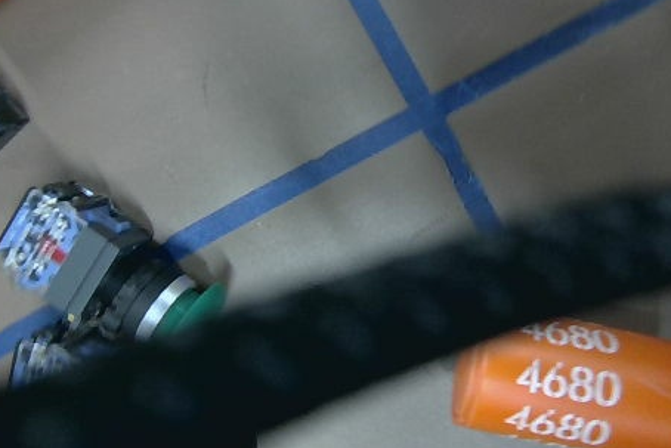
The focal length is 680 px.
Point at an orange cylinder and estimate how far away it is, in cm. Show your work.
Pixel: (571, 383)
Edges: (567, 447), (591, 324)
Size in the image = sqrt((591 - 567)**2 + (447 - 324)**2) = 125 px
Actual size ~ 4.3 cm
Depth = focal length * actual size / size in the image = 680 * 4.3 / 125 = 23.4 cm
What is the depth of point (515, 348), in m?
0.24
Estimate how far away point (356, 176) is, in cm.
26.1
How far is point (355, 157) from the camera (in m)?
0.26
